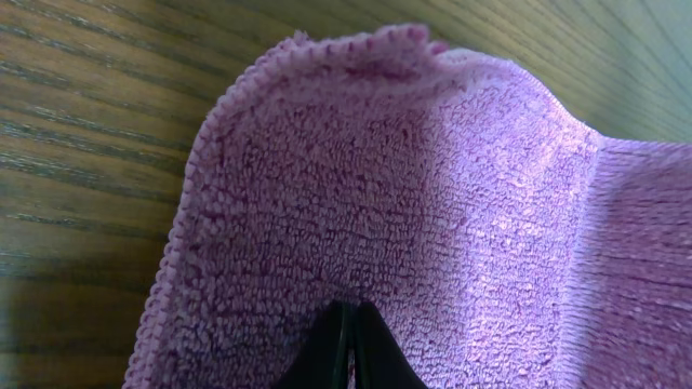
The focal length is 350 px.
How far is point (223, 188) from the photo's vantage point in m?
0.077

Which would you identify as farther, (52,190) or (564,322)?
(564,322)

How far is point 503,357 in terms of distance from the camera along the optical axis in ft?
0.411

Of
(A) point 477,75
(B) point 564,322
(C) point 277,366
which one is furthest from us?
(B) point 564,322

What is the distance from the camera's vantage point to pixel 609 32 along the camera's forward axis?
18.1 centimetres

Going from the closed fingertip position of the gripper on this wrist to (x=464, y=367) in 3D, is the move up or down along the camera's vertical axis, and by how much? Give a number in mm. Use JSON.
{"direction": "down", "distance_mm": 23}

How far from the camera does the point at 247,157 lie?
0.079 m

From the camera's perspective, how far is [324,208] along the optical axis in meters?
0.089

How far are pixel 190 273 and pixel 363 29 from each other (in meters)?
0.079

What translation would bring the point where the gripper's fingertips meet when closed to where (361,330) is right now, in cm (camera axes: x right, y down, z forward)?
(0.4, -0.5, -1.9)

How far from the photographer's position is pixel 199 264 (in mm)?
75

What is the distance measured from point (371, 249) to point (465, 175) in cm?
4.1

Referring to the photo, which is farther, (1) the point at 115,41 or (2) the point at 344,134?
(2) the point at 344,134

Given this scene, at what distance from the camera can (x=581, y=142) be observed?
0.147 m

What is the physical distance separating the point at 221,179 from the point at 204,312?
2.9 cm

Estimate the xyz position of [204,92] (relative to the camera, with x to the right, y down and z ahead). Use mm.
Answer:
(-32, -23, 79)

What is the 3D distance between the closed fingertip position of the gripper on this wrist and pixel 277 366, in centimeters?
2.1

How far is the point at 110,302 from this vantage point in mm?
70

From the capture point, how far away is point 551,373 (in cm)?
14.1

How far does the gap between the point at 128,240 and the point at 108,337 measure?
20mm

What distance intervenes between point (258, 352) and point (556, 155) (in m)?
0.128

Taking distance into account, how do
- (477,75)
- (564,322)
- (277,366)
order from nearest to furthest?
(277,366) < (477,75) < (564,322)

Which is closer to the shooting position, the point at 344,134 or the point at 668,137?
the point at 344,134

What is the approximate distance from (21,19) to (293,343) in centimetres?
8.6

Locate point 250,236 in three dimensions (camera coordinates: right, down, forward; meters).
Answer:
(-0.022, 0.009, 0.081)

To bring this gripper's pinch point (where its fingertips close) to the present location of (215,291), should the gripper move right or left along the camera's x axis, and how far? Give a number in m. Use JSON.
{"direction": "left", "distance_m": 0.028}

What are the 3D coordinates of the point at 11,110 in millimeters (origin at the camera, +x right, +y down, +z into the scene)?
(-60, -15, 62)
